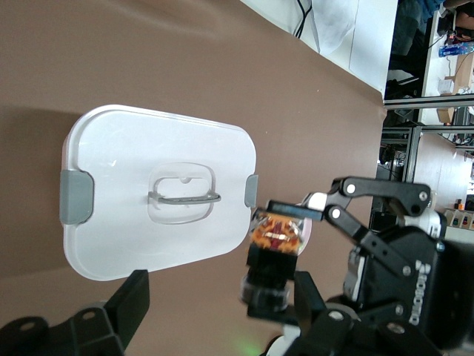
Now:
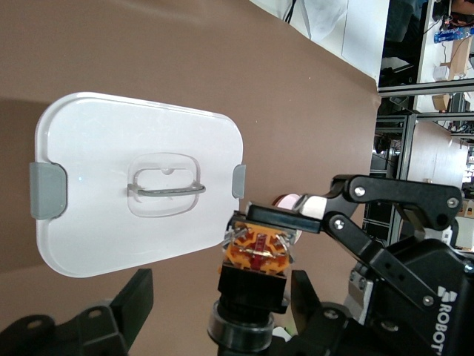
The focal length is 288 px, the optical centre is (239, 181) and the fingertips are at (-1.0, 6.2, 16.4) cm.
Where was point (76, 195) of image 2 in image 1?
[101, 201]
